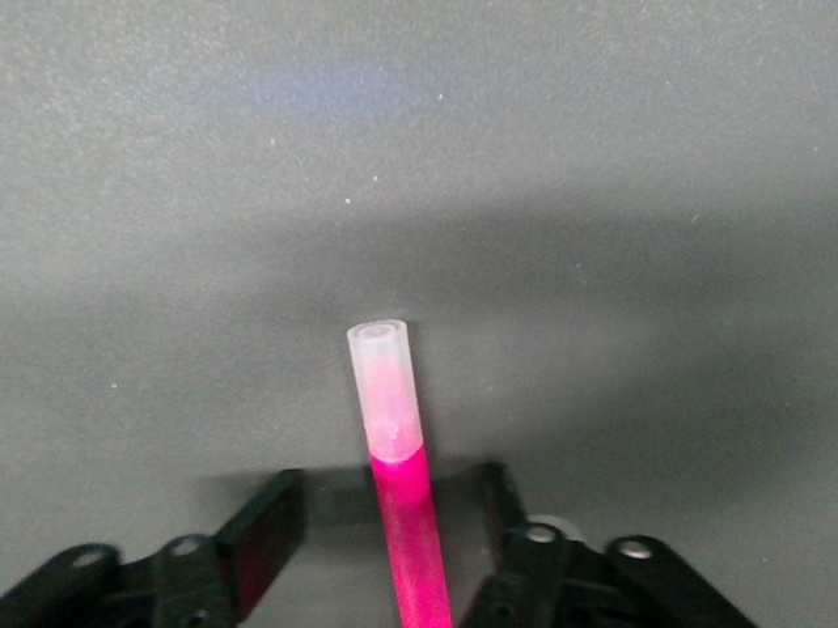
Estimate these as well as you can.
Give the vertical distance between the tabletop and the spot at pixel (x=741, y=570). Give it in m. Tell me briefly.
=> Its height is 0.000 meters.
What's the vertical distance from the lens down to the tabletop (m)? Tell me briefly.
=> The camera is at 0.129 meters.
